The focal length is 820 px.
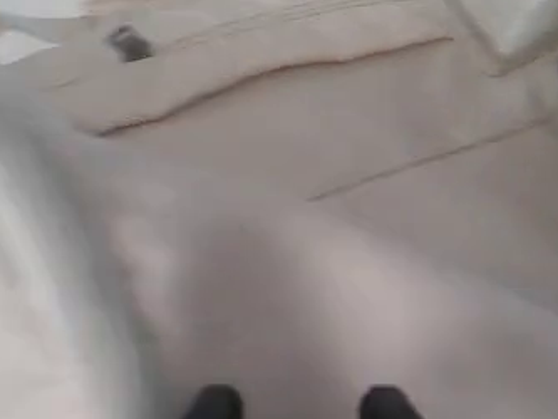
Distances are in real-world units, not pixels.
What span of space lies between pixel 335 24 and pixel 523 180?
0.120 metres

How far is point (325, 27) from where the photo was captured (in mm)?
400

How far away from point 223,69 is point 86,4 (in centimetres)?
16.1

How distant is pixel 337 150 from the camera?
0.356 m

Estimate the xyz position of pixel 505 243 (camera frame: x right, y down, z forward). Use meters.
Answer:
(0.090, 0.014, 0.329)

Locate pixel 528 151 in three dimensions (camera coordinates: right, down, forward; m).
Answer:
(0.109, -0.025, 0.360)

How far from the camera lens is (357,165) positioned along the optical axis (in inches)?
13.84

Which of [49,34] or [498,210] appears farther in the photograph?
[49,34]

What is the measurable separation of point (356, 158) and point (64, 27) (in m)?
0.212

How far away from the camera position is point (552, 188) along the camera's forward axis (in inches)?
13.68

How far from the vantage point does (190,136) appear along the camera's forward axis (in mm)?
359

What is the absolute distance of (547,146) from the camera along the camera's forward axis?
362mm

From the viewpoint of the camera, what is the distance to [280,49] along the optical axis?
0.388 metres

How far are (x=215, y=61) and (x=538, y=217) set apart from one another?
0.524 ft

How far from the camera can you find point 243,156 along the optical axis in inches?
13.87

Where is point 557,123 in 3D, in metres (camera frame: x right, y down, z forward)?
(0.125, -0.039, 0.370)

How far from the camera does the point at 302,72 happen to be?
1.259 feet

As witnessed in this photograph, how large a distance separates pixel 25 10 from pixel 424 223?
28.9cm

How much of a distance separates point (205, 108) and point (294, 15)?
73 mm
